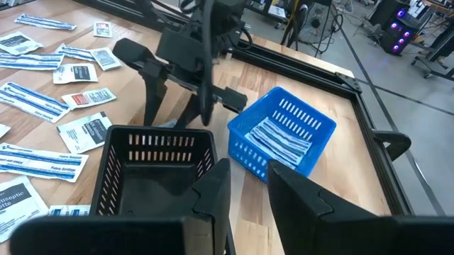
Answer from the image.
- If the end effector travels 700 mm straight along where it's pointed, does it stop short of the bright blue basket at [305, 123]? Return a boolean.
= false
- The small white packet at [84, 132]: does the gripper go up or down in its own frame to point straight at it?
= down
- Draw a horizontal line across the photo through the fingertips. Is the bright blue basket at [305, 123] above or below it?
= above
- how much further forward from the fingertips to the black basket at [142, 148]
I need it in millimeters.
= 144
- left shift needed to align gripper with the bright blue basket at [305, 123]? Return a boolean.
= false
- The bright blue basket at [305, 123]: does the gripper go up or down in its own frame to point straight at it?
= down
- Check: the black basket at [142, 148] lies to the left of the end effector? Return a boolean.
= true
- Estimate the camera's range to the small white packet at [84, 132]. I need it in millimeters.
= 288
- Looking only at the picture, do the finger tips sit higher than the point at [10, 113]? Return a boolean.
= false
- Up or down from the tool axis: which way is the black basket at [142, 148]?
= down
